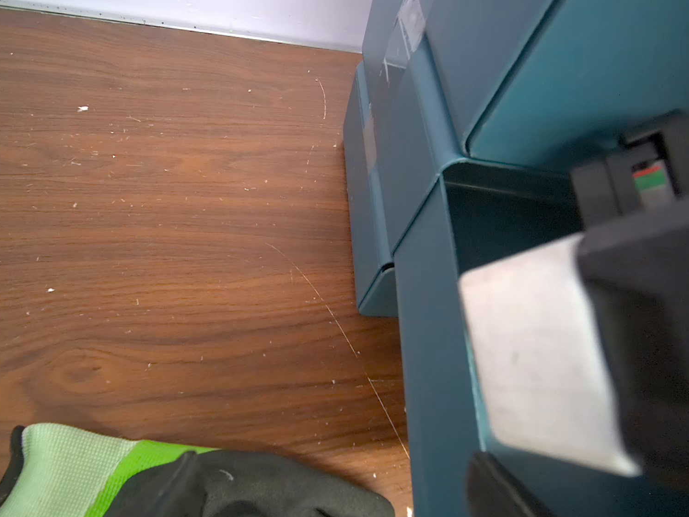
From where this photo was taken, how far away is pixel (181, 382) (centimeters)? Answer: I'd estimate 19.8 centimeters.
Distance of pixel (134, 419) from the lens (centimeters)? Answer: Close to 18.1 centimeters.
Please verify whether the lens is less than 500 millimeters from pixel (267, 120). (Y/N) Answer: Y
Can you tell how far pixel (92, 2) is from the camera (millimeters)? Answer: The camera is 367 millimeters from pixel (92, 2).
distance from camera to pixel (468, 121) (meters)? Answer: I'd say 0.121 meters.
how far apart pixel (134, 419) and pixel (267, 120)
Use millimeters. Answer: That's roughly 286 millimeters.
